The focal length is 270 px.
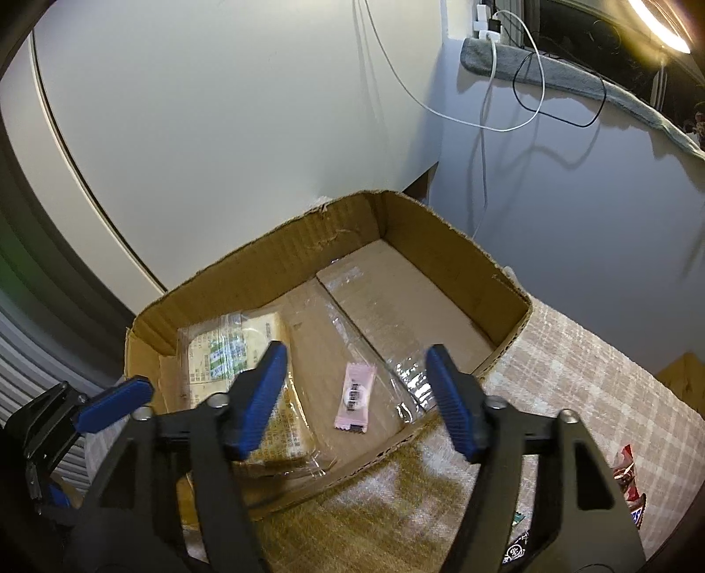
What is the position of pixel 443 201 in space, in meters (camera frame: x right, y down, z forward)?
(0.248, -0.211, 0.695)

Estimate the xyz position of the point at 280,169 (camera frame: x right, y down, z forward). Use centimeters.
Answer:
(-8.5, -12.6, 29.2)

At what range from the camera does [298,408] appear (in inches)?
5.85

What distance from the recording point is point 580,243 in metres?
0.463

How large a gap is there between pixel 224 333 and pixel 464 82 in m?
0.607

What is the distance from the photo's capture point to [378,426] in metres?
0.162

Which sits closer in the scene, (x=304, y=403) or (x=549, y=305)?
(x=304, y=403)

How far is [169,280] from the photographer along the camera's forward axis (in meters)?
0.237

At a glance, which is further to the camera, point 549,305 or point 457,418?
point 549,305

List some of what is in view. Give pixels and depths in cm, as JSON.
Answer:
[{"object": "small pink snack packet", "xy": [354, 396], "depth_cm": 17.4}, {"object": "open cardboard box", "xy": [449, 238], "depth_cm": 19.0}]

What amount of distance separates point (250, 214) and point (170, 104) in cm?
15.8

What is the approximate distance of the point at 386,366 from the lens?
0.189m

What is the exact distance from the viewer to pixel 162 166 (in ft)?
0.592

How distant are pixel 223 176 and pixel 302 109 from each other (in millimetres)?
121

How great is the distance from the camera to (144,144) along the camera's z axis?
0.156m

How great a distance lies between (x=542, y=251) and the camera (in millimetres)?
558

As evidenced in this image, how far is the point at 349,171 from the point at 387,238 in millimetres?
178

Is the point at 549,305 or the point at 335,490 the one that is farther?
the point at 549,305
